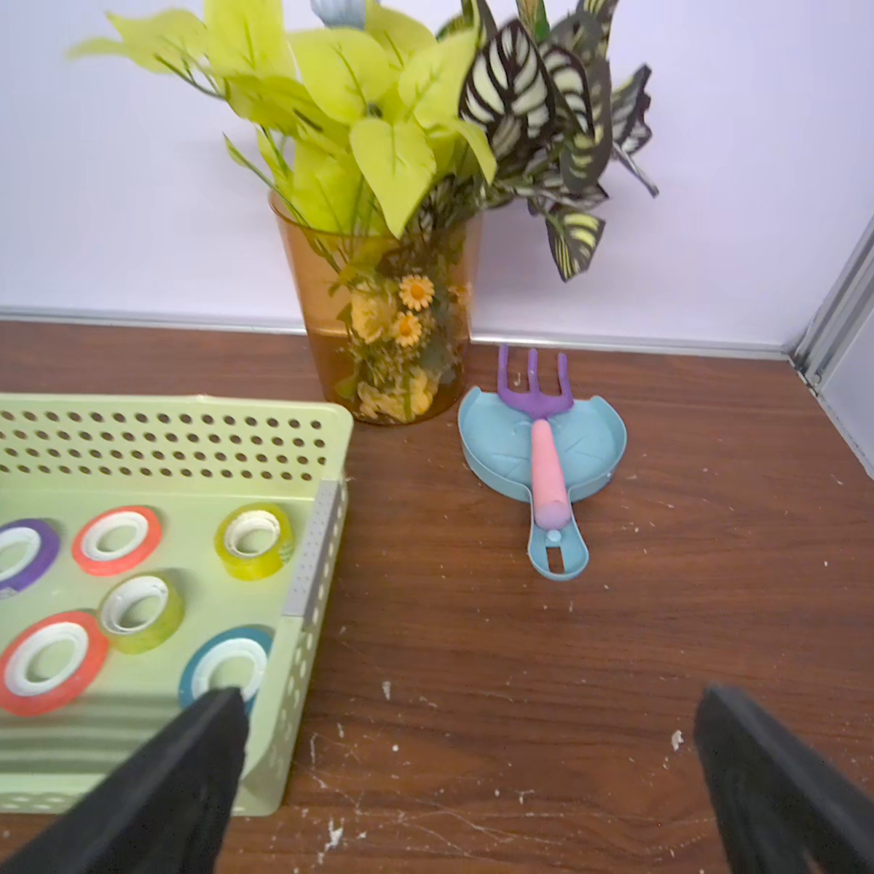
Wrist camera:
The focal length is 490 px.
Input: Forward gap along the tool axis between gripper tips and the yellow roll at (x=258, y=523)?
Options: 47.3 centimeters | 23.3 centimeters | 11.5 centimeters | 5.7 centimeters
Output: 23.3 centimeters
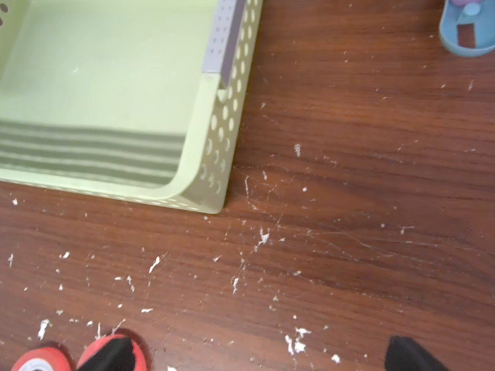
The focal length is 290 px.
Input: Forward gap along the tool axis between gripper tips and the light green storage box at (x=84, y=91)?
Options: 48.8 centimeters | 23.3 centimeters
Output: 23.3 centimeters
